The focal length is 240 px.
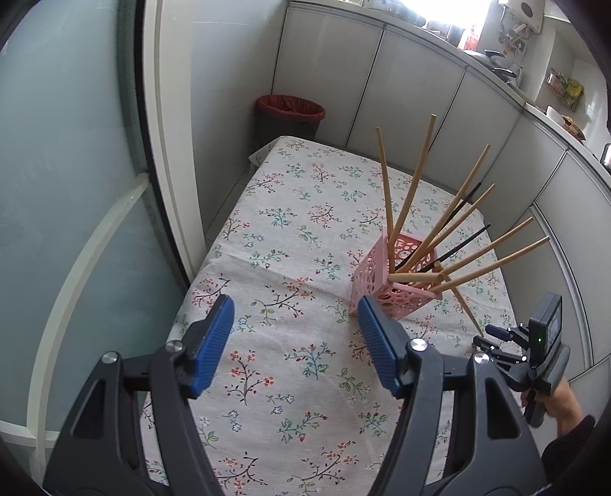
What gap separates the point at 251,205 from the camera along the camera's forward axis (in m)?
0.36

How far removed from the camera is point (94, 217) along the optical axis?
13.7cm

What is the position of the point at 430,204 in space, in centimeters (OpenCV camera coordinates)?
(31.3, -8.3, 47.4)

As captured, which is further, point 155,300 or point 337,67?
point 337,67

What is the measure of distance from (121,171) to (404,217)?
0.861ft

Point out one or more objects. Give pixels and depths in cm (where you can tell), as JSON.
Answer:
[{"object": "pink perforated basket", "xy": [376, 273], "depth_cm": 23.2}, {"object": "floral tablecloth", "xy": [290, 228], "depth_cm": 35.0}, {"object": "red liner", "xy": [290, 114], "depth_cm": 69.4}, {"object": "frosted glass door", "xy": [57, 190]}]

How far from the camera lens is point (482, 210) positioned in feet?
3.15

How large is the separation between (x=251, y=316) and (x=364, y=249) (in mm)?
197

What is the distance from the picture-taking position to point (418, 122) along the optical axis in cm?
86.7

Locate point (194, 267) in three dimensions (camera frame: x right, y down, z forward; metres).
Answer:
(-0.161, 0.043, 0.351)

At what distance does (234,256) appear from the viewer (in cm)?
30.2

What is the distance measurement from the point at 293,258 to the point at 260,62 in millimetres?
729

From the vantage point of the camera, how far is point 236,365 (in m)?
0.22

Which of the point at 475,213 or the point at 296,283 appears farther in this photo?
the point at 475,213

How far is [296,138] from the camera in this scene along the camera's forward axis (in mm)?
523

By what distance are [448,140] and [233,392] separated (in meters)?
1.23

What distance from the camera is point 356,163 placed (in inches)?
19.75

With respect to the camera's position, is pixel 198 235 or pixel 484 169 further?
pixel 484 169
